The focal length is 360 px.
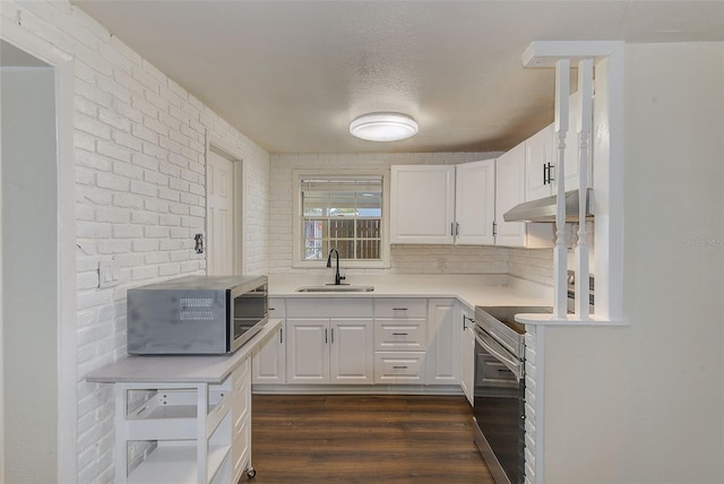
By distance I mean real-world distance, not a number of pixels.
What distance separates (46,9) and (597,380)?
8.30 ft

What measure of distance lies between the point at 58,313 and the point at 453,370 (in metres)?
2.72

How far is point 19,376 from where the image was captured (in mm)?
1268

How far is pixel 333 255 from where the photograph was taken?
3.84 metres

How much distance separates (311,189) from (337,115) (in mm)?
1370

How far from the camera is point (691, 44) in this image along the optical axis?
1.53 metres

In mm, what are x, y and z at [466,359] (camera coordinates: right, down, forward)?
(825, 924, 2859)

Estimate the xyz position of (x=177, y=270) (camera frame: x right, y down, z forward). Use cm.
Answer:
(-103, 16, 202)

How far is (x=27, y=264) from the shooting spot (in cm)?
126

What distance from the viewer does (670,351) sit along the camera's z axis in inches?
61.2

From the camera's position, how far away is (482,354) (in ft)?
7.38

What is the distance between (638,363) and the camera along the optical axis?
156cm

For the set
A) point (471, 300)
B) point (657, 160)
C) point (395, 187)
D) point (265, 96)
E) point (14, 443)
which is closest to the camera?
point (14, 443)

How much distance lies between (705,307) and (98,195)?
2.55 m

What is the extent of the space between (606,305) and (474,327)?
3.48 ft

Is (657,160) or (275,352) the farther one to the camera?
(275,352)

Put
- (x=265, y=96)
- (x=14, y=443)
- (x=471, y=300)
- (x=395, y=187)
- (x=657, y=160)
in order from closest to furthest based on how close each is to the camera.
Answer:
(x=14, y=443) < (x=657, y=160) < (x=265, y=96) < (x=471, y=300) < (x=395, y=187)

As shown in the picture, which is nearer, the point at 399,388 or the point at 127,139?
the point at 127,139

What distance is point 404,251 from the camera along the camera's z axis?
12.3 ft

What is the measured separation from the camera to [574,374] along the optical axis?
1.57 meters

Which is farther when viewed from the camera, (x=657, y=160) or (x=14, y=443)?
(x=657, y=160)

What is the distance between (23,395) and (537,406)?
1.97 m

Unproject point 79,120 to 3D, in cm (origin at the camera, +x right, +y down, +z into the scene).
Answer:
(-106, -46, 136)
